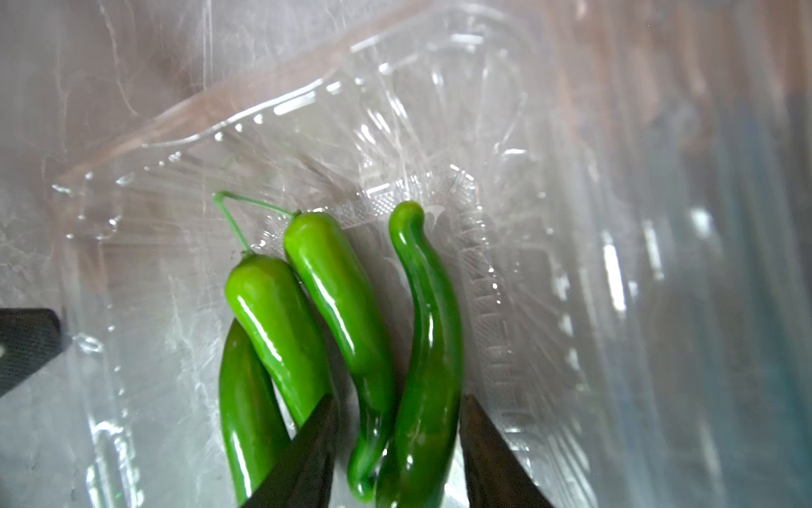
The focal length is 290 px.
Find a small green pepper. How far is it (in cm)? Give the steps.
Location: (255, 432)
Endpoints: (221, 416), (277, 403)
Size in the image = √((277 − 221)² + (416 − 403)²) = 57 px
True size ≈ 1.9 cm
Distance = focal length × true size / size in the image = 290 × 1.9 / 57 = 9.7 cm
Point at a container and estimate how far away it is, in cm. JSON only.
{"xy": [593, 136], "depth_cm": 9.3}
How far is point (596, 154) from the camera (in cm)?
9.3
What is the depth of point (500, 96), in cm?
10.1
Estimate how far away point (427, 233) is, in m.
0.109
